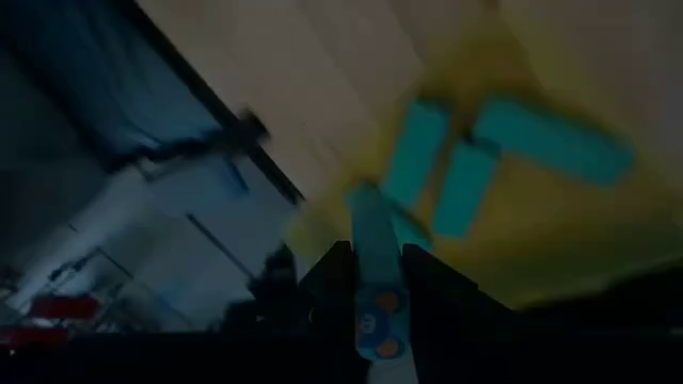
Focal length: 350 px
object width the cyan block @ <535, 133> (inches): 1
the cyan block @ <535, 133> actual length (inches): 3
